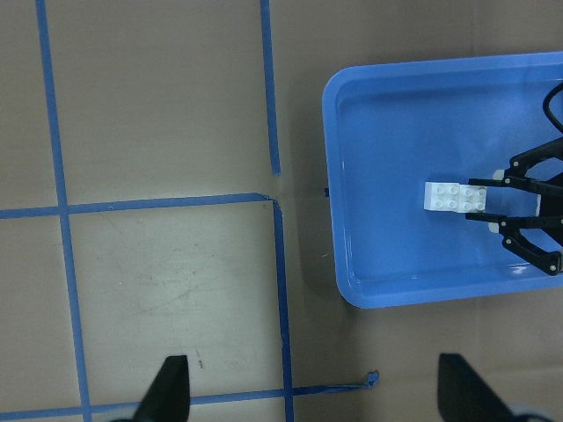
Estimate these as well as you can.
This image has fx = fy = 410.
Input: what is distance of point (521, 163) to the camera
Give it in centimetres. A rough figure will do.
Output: 42 centimetres
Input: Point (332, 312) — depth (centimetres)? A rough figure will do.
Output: 49 centimetres
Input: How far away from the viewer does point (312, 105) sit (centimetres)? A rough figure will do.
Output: 47 centimetres
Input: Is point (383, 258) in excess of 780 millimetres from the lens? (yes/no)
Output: no
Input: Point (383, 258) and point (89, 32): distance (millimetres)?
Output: 419 millimetres
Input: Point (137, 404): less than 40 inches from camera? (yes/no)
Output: yes
